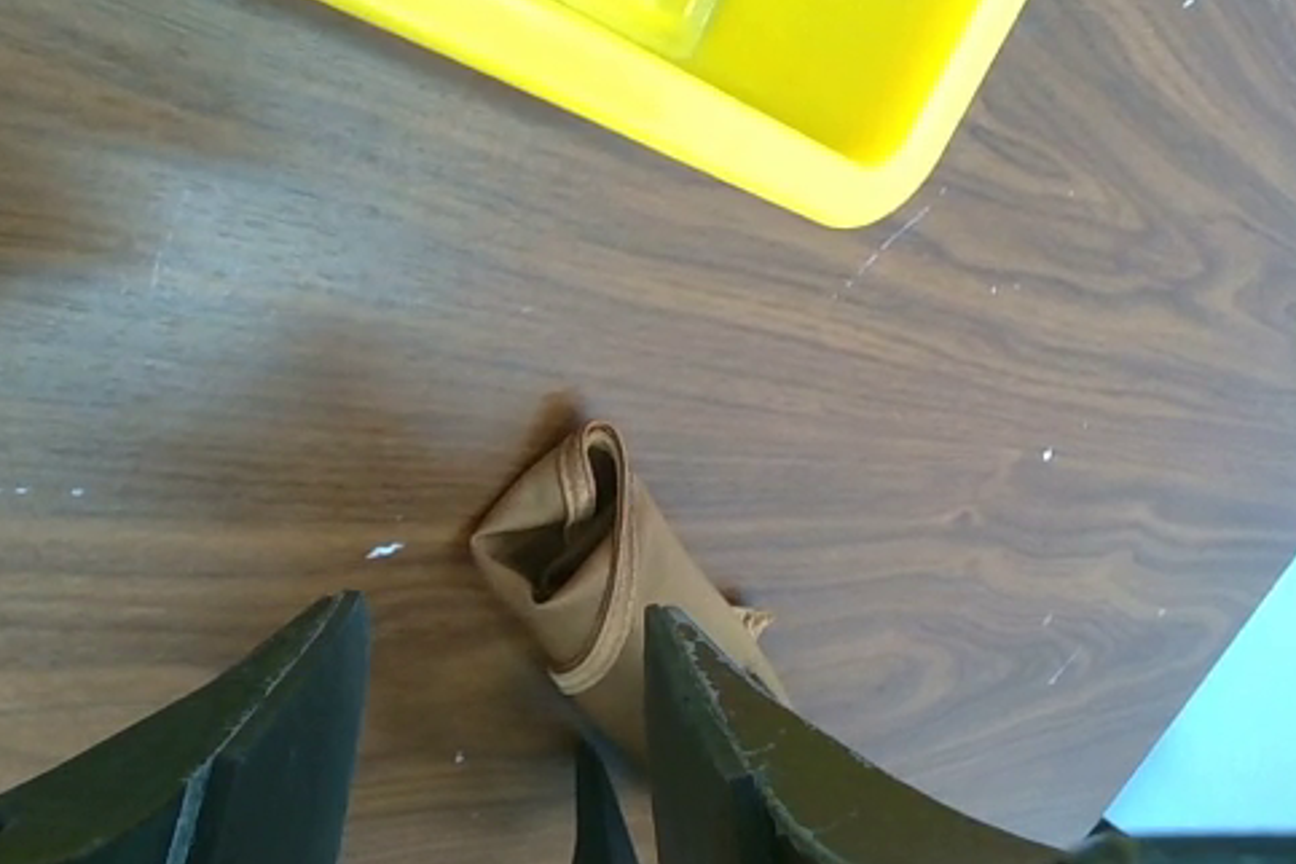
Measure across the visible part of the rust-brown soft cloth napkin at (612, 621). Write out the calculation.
Real size ≈ 5.1 cm
Edge pixels: (550, 672), (689, 559)
Size in pixels = √((689 - 550)² + (672 - 559)²) = 179 px
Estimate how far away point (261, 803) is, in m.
0.092
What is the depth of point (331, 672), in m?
0.121
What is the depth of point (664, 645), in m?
0.123
